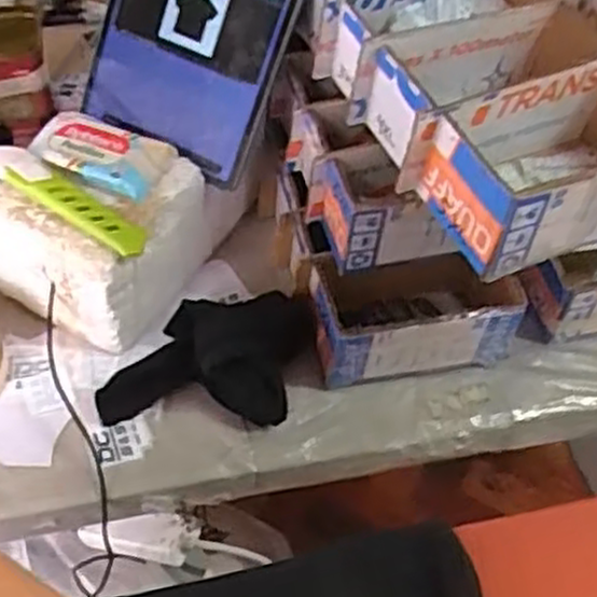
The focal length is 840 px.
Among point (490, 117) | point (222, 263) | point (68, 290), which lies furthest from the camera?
point (222, 263)

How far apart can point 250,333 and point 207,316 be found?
0.05 metres

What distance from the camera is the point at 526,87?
59.0 cm

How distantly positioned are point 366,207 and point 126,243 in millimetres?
179

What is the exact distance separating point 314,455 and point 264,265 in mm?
201

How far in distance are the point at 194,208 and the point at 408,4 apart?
230mm

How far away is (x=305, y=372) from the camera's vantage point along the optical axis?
2.296 ft

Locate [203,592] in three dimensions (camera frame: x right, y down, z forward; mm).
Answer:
(-52, 160, 449)

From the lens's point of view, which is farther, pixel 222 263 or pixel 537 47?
pixel 222 263

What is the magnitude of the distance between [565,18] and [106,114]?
38.0 cm

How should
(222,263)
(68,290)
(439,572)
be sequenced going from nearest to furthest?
(439,572), (68,290), (222,263)

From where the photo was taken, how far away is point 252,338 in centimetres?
67.6

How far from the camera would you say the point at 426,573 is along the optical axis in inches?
17.46

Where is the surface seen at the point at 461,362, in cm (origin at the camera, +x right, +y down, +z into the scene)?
(13.5, 5.4, 70.8)

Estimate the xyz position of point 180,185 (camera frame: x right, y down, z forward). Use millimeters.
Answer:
(-94, -89, 674)

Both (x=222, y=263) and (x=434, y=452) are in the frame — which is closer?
(x=434, y=452)

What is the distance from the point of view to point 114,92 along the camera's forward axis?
0.74 m

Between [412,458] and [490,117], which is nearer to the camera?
[490,117]

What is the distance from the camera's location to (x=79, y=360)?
699 millimetres

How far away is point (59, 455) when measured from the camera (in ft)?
2.10

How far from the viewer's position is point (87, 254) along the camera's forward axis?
24.69 inches

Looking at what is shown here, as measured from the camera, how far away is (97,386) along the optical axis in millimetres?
677

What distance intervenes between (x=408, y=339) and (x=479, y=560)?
22.1 cm
